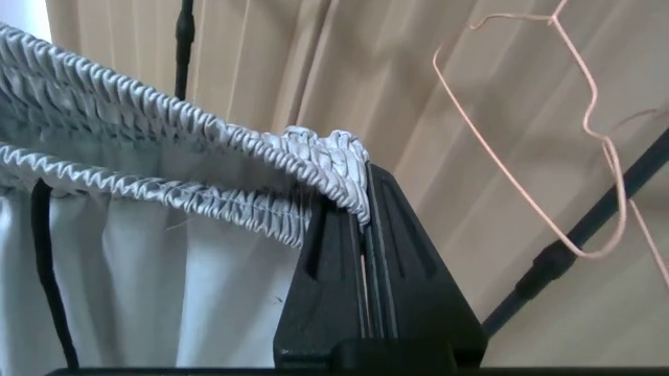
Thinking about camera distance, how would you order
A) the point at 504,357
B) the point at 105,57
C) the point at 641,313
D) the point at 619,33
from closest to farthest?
the point at 619,33
the point at 641,313
the point at 504,357
the point at 105,57

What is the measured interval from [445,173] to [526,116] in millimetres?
178

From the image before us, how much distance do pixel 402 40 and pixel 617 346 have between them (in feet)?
2.449

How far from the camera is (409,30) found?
614 millimetres

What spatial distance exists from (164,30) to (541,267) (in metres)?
1.006

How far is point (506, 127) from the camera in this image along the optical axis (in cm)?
60.8

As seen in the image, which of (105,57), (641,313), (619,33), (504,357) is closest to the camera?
(619,33)

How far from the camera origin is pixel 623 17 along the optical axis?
476mm

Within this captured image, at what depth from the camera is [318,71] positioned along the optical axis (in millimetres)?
719

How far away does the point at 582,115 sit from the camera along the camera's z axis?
0.548m

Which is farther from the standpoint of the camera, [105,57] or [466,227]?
[105,57]

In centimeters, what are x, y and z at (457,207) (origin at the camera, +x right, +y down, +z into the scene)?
(25.7, 3.5, 70.7)

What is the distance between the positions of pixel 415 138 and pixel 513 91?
194 mm

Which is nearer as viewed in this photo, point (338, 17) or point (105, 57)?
point (338, 17)

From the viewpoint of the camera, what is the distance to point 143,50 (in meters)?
0.978

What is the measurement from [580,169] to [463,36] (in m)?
0.305

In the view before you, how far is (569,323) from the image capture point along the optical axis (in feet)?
2.335

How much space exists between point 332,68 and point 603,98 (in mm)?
472

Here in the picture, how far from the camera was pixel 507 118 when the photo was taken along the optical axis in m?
0.602

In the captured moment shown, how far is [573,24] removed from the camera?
50.9 cm

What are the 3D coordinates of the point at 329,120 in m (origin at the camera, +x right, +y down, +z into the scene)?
(-0.008, -0.158, 0.773)

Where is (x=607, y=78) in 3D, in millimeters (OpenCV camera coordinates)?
(417, -170, 512)

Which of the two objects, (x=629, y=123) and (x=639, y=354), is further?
(x=639, y=354)
